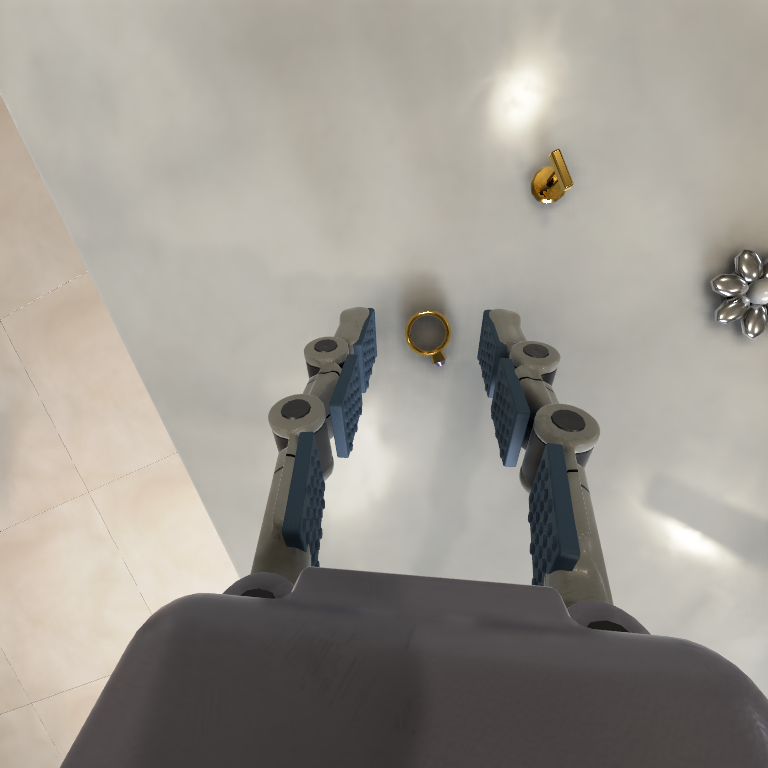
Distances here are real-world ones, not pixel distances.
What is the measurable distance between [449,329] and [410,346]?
0.065ft

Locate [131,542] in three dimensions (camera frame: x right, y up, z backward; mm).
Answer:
(-842, -529, -1246)

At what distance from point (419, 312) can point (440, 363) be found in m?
0.026

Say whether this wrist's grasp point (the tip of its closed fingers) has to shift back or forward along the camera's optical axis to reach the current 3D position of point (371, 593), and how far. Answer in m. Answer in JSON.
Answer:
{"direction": "back", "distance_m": 0.086}

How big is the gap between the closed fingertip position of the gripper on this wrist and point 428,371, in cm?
4.5

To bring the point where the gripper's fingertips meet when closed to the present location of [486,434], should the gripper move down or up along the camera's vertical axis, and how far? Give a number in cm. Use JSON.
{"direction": "down", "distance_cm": 3.5}

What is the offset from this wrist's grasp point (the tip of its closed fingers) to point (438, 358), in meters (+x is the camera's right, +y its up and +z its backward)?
(0.009, 0.002, -0.036)

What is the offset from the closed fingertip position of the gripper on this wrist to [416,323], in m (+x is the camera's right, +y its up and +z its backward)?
(0.000, 0.019, -0.042)

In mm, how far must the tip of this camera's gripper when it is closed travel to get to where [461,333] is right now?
48

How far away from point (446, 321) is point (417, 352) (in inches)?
0.77

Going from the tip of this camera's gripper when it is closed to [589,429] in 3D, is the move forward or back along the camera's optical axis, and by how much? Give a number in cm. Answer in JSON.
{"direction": "back", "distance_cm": 4.9}

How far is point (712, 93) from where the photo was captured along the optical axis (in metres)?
0.157

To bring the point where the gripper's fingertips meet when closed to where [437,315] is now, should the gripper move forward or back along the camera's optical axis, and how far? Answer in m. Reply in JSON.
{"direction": "forward", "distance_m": 0.035}

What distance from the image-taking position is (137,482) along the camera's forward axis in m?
1.218

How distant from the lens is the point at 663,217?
0.540 ft

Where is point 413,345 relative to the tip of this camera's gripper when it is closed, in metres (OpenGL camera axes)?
(-0.002, 0.008, -0.038)

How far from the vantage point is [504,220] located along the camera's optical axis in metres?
0.172

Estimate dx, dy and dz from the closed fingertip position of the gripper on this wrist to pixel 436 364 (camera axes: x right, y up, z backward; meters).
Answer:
(0.009, -0.001, -0.038)

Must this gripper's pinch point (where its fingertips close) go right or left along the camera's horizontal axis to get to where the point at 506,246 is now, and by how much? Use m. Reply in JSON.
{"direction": "right", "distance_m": 0.041}

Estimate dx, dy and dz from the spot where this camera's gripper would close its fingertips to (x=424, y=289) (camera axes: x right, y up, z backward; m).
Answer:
(0.003, 0.035, -0.040)
